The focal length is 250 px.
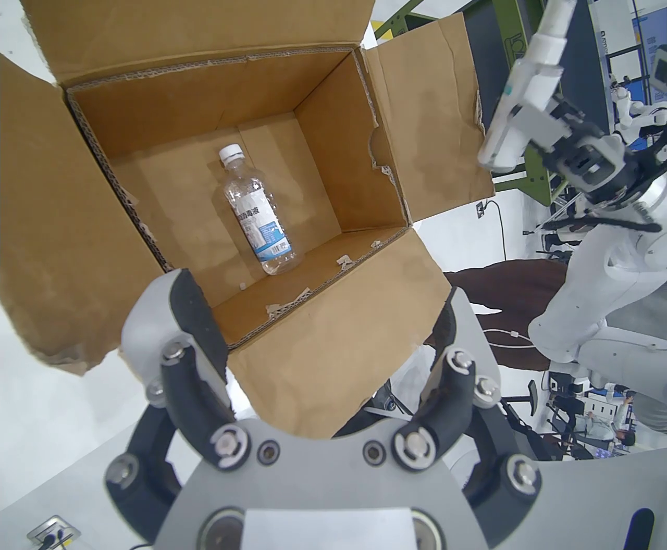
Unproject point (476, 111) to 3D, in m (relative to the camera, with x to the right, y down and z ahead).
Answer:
(0.193, -0.213, 0.305)

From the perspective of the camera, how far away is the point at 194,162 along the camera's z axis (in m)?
0.331

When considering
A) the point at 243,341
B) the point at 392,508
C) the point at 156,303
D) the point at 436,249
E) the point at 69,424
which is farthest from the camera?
the point at 436,249

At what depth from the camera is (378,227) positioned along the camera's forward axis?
39.1cm

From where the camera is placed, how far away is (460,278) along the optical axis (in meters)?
0.963

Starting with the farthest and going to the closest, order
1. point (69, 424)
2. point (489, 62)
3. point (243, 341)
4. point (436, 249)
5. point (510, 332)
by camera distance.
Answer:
point (436, 249) > point (489, 62) > point (510, 332) > point (69, 424) > point (243, 341)

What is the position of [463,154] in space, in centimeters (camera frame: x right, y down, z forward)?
(18.6, -16.6, 32.7)

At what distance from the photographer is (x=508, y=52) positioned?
24.00 inches

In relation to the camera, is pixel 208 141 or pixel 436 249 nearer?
pixel 208 141

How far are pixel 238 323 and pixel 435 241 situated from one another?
1.744 m

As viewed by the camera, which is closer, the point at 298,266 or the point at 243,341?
the point at 243,341

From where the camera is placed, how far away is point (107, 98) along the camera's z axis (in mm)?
182

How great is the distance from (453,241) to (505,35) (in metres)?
1.403

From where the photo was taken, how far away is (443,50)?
28.1 centimetres

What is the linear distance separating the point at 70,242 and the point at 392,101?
1.195 ft

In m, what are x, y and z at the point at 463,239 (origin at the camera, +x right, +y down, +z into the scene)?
(1.082, -0.295, 1.931)

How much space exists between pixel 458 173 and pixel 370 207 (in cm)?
12.8

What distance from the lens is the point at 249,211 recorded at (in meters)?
0.337

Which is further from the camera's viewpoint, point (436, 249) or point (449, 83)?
point (436, 249)

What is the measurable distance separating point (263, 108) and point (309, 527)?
1.362 ft

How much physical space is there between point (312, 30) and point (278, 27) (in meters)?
0.044

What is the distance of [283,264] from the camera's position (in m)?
0.370

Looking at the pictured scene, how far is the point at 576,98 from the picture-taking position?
0.884 meters
